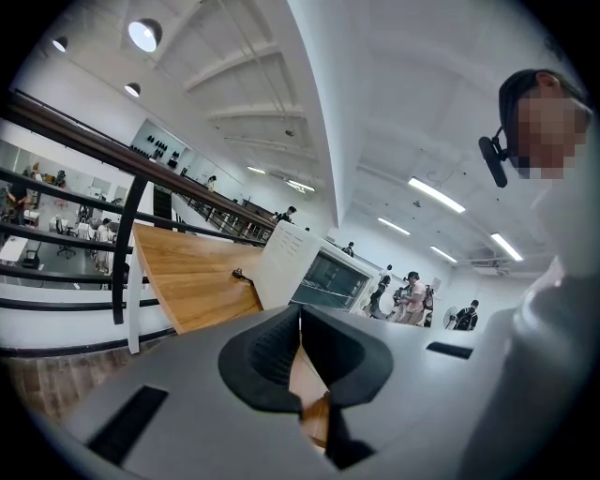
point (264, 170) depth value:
5.70m
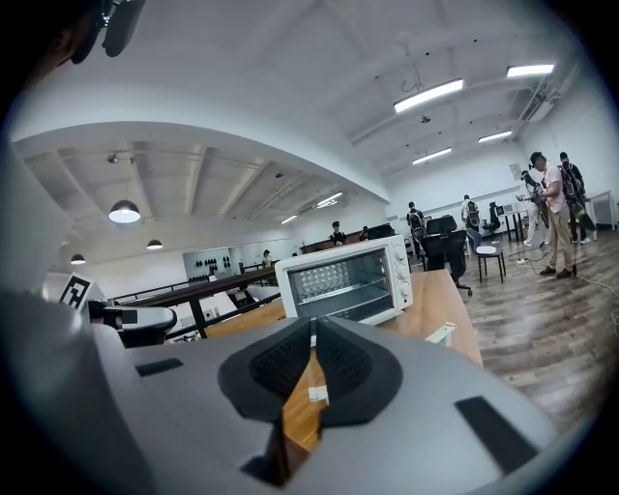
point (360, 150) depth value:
3.46m
